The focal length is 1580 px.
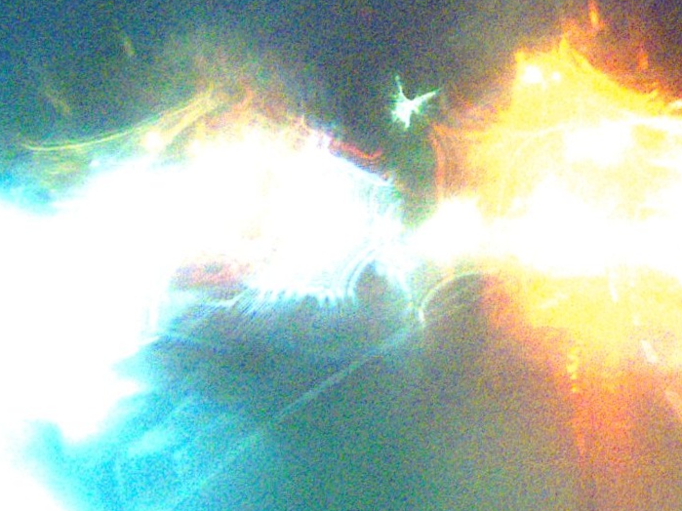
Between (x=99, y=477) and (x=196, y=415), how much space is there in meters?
2.86

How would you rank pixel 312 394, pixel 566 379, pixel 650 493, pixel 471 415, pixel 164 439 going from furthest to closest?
1. pixel 566 379
2. pixel 312 394
3. pixel 471 415
4. pixel 164 439
5. pixel 650 493

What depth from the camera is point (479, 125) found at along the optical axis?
6379cm

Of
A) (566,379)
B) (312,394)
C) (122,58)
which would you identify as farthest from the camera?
(122,58)

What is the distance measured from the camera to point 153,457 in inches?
394

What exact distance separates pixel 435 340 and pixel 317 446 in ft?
27.4

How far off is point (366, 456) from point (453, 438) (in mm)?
909

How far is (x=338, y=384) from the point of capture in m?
14.6

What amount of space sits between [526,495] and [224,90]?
5190 cm

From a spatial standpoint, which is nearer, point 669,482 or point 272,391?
point 669,482

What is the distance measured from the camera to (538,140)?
63681 millimetres

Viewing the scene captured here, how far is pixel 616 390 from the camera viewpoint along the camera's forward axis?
1356 cm

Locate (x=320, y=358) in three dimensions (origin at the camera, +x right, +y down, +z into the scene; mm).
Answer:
(-204, 1037, 16959)

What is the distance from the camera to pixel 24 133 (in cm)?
7059

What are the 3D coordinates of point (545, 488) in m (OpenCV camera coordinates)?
(1.15, 1.26, 8.86)

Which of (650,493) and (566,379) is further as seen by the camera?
(566,379)

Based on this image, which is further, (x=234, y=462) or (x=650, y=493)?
(x=234, y=462)

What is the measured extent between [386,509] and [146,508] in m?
1.23

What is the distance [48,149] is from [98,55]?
11490 mm

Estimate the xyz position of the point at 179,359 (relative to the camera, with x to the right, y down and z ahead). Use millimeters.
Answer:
(-1429, 886, 14573)

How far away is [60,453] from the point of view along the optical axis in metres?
10.4

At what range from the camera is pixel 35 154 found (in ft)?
232

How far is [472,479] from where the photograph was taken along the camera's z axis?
9.12 metres
